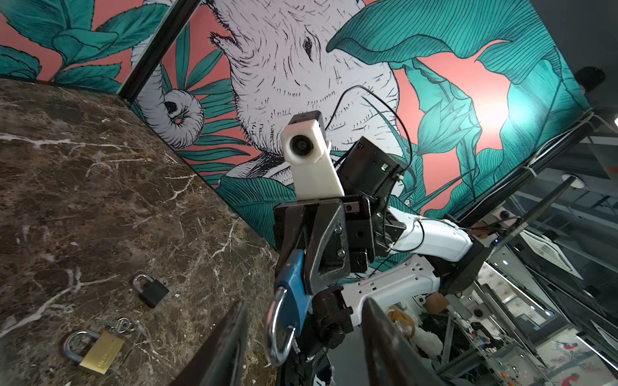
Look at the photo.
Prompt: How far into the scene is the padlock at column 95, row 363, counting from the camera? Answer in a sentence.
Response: The depth of the padlock at column 95, row 363 is 9.4 inches.

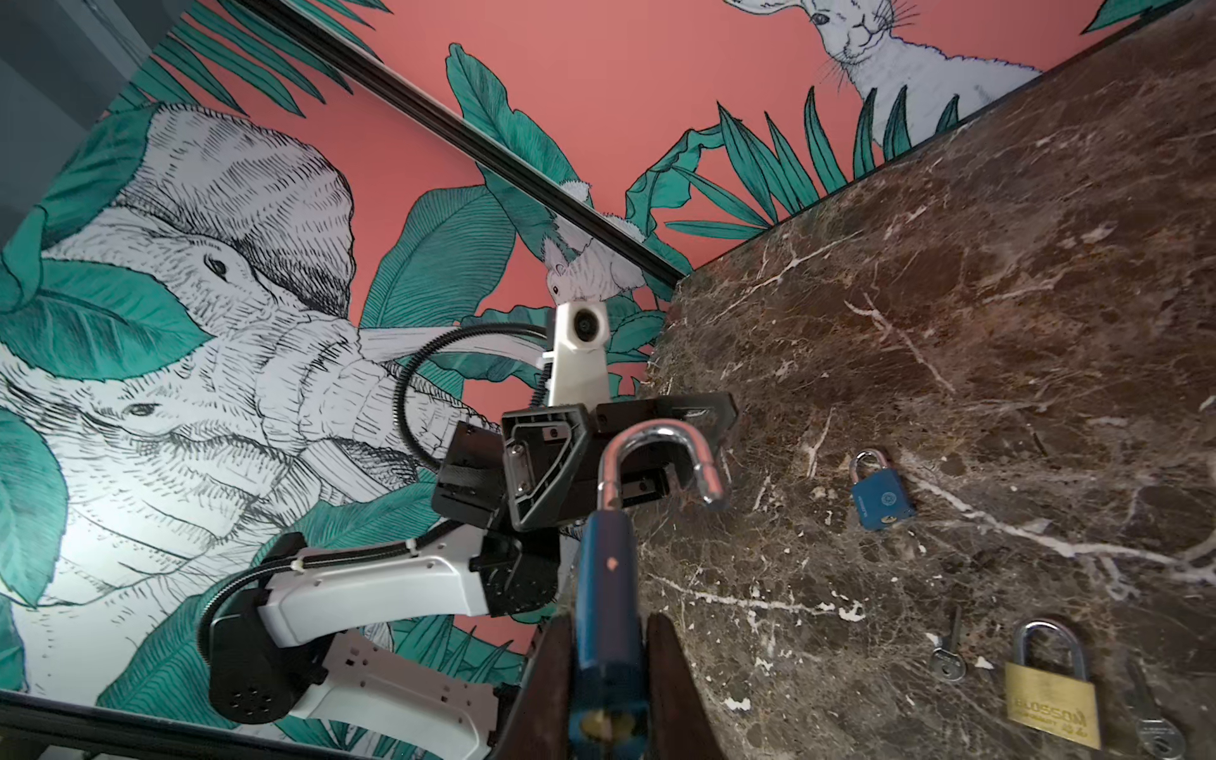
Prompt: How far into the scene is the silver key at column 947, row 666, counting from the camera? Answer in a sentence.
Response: The depth of the silver key at column 947, row 666 is 10.5 inches.

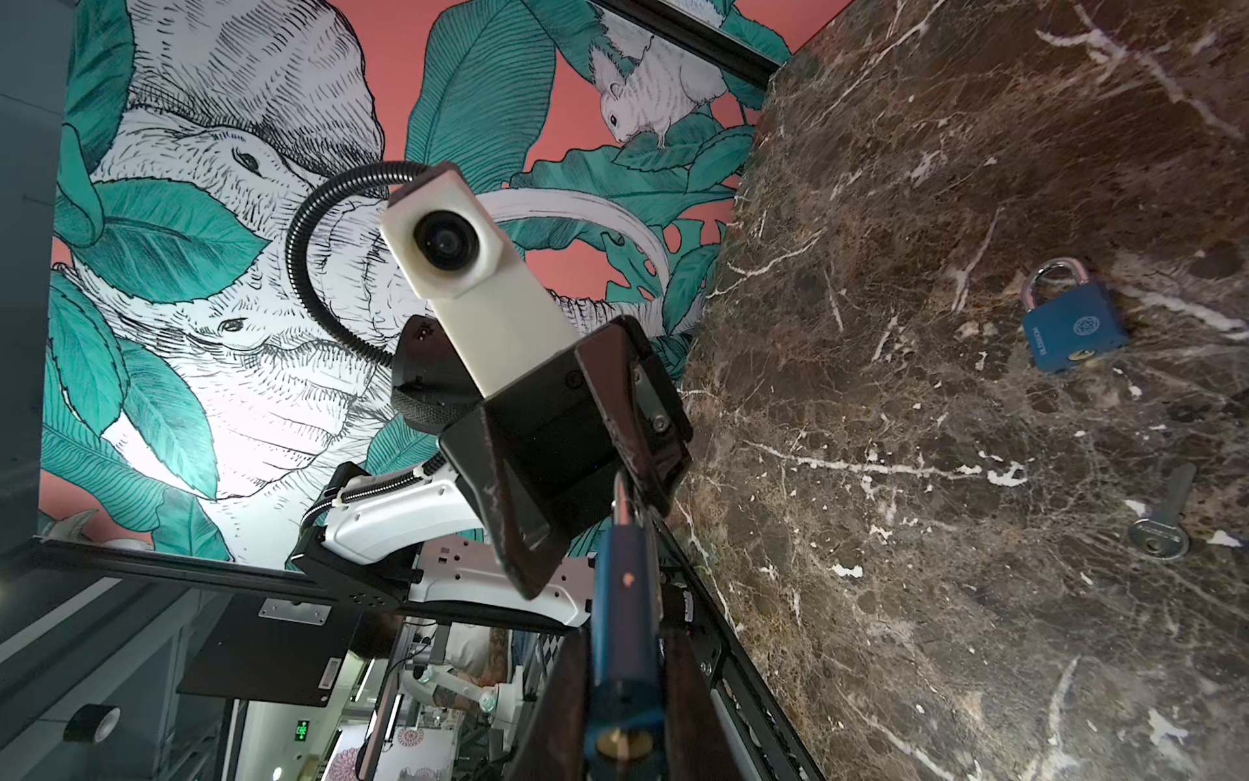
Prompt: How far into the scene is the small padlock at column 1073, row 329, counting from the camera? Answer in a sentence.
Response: The depth of the small padlock at column 1073, row 329 is 9.5 inches.

